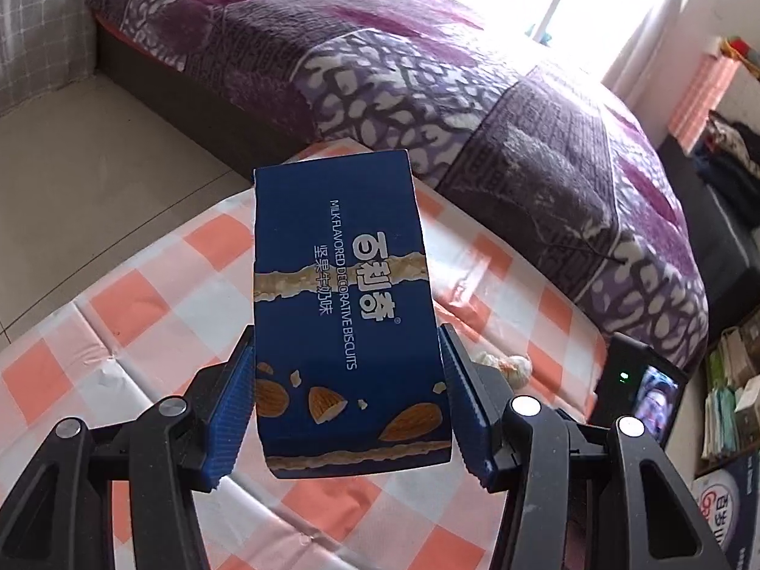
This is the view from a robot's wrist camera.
**Width across the dark blue cardboard biscuit box, please.**
2.1 inches

**what is distance between the dark blue cardboard biscuit box at (352,395) and the purple blanket at (362,54)**
22.8 inches

**Estimate the camera's range to the dark blue cardboard biscuit box.**
3.9 inches

**Along the viewing direction, how far away is the purple blanket?**
22.0 inches

